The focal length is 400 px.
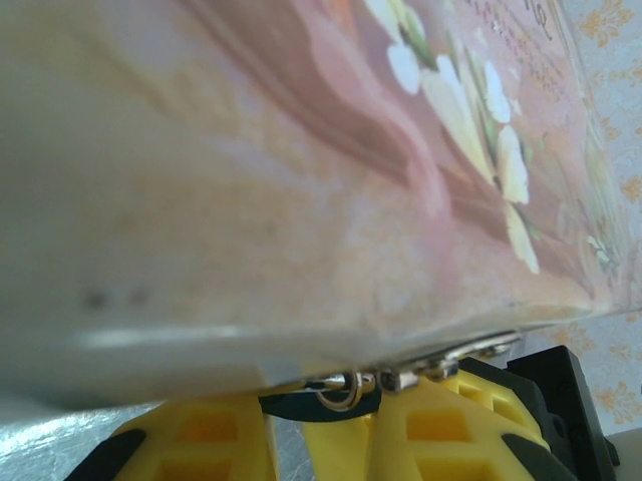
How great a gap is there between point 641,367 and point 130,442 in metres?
0.636

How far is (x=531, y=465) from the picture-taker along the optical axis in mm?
55

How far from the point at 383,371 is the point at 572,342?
594mm

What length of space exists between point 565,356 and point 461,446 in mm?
112

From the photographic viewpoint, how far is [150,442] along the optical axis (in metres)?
0.060

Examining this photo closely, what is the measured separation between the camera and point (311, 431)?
0.104 meters

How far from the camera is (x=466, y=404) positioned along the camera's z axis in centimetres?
7.1

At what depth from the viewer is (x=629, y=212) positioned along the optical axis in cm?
49.6

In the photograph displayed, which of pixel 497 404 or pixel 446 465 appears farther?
pixel 497 404

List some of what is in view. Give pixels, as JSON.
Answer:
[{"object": "blue padlock", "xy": [293, 403]}]

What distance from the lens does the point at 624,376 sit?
1.671 ft

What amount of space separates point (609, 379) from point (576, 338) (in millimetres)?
61

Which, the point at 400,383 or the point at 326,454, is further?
the point at 326,454

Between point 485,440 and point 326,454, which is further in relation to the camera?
point 326,454

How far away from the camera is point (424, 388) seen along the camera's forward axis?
0.256 ft

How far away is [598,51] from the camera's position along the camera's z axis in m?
0.509

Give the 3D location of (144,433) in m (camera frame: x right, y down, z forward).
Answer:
(-0.027, 0.031, 0.062)

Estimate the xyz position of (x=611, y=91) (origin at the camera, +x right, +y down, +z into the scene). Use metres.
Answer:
(0.379, -0.192, 0.501)
